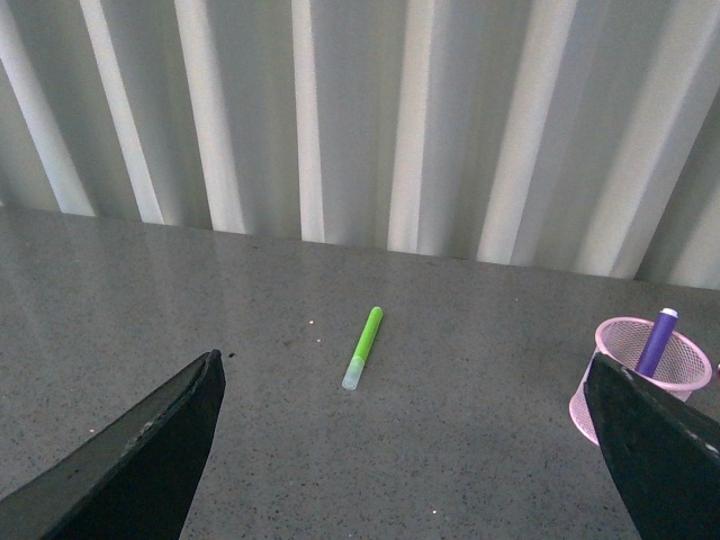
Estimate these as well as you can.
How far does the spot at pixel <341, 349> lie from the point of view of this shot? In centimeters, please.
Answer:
52 centimeters.
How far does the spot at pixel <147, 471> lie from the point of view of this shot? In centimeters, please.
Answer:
7 centimeters.
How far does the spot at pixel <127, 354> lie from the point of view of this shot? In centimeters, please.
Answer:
50 centimeters.
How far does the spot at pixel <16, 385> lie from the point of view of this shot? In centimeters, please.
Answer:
45 centimeters.
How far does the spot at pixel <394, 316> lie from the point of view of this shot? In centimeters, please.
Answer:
58 centimeters.
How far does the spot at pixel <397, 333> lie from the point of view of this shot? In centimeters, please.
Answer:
55 centimeters.
